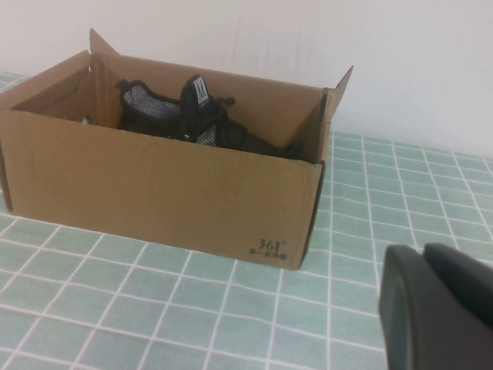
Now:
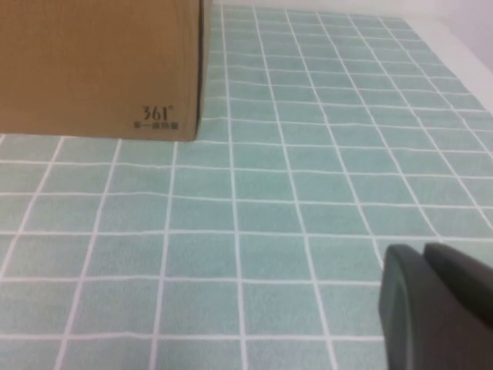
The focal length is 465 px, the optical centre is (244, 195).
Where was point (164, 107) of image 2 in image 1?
[277, 241]
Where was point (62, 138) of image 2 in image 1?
[190, 252]
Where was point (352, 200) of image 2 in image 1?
hidden
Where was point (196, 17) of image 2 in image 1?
[317, 180]
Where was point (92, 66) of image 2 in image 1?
[228, 205]
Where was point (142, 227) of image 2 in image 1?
[248, 351]
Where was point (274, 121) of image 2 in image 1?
[371, 260]
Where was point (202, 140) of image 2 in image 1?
[304, 271]
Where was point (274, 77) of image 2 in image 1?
[375, 213]
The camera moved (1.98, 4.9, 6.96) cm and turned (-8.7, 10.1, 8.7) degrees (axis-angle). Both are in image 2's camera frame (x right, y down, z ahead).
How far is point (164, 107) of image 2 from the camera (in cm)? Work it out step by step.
In image 1: (277, 241)
Lens distortion: small
Corrected for the turn = (277, 241) rotated by (8.7, -10.1, -8.7) degrees = (196, 171)
Shift in y = 171 − 107 = 64 px
Pixels from centre = 171 − 195 = -24 px
Depth = (focal length × move down − pixels from centre × move ahead) ÷ shift = (465 × 4.9 − (-24) × 6.96) ÷ 64 = (2278.5 − (-167.04)) ÷ 64 = 2445.54 ÷ 64 = 38.2 cm
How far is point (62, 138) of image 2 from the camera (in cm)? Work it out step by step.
In image 1: (190, 252)
Lens distortion: small
Corrected for the turn = (190, 252) rotated by (8.7, -10.1, -8.7) degrees = (110, 196)
Shift in y = 196 − 138 = 58 px
Pixels from centre = 196 − 195 = 1 px
Depth = (focal length × move down − pixels from centre × move ahead) ÷ shift = (465 × 4.9 − 1 × 6.96) ÷ 58 = (2278.5 − 6.96) ÷ 58 = 2271.54 ÷ 58 = 39.2 cm
